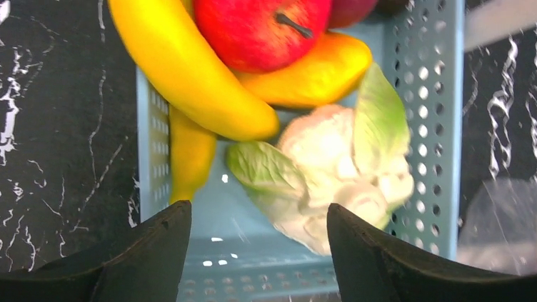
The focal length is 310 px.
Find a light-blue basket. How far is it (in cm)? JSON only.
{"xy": [253, 273], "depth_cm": 25.0}
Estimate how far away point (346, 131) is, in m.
0.20
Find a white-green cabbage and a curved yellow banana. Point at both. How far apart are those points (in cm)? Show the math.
White-green cabbage: pixel (335, 161), depth: about 19.8 cm
Curved yellow banana: pixel (172, 53), depth: about 15.3 cm
Offset in the image plane: about 10.6 cm
Depth offset = 19.8 - 15.3 = 4.5 cm
Straight-line distance = sqrt(offset in the image plane^2 + depth offset^2) = sqrt(10.6^2 + 4.5^2) = 11.5 cm
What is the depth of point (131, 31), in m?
0.14
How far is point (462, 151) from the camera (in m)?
0.31
